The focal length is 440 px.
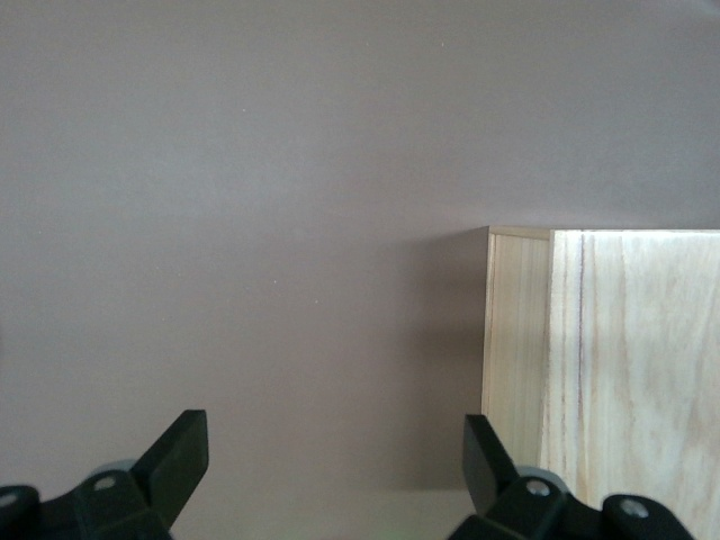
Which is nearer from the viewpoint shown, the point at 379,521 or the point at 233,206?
the point at 233,206

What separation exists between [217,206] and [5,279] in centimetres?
32.9

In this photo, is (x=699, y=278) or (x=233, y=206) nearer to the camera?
(x=699, y=278)

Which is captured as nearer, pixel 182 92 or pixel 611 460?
pixel 611 460

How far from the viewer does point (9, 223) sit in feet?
2.021

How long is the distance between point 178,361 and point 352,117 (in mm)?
436

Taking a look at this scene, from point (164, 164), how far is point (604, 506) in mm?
641

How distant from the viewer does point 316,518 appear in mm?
679

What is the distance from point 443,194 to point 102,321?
530 mm

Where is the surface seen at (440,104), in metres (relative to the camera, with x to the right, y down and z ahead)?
(0.107, -0.238, 0.605)

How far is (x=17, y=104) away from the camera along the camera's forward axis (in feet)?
1.956

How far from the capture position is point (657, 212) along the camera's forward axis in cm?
62.9

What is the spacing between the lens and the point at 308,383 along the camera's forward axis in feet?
2.139

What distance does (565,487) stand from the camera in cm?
22.4

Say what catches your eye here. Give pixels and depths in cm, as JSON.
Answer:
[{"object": "box", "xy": [608, 339], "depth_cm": 43.2}]

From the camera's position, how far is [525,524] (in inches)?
3.66

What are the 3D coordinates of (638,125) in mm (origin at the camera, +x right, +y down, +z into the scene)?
(390, -212, 613)

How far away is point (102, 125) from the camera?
1.973 feet
